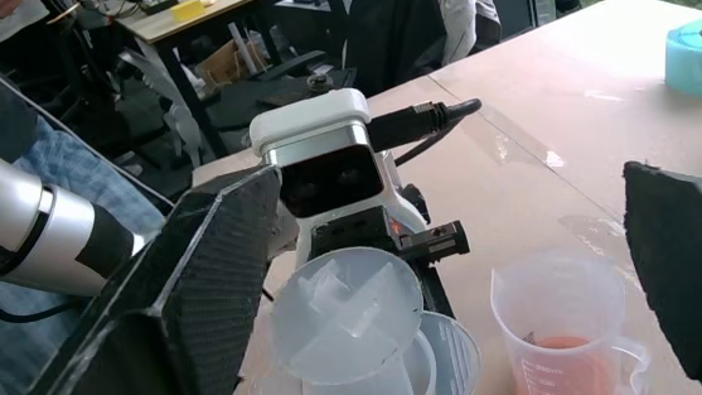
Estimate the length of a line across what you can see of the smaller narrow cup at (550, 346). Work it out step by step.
Real span ~ 6.2 cm
Edges: (509, 357), (623, 327)
Span in pixels = sqrt((623 - 509)**2 + (357 - 327)**2) = 118 px
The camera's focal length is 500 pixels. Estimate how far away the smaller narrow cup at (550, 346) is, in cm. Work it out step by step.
Depth = focal length * real span / span in pixels = 500 * 6.2 / 118 = 26.3 cm
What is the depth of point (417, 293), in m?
0.15
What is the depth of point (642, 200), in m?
0.09
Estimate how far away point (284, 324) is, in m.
0.15
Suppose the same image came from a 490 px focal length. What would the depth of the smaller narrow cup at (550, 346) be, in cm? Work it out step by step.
Depth = focal length * real span / span in pixels = 490 * 6.2 / 118 = 25.7 cm
